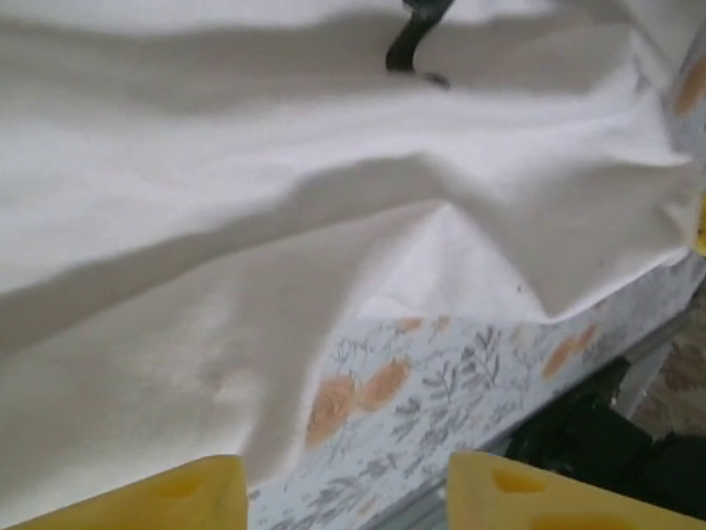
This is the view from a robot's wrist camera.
Query: gripper to the white cloth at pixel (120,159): go left or go right?
Result: Left
Query: What's the remaining forward stroke to the white cloth?
Result: 6.5 centimetres
Query: In the wrist image, what vertical offset does the white cloth have from the end effector's pointing axis?
Result: Up 2.8 centimetres
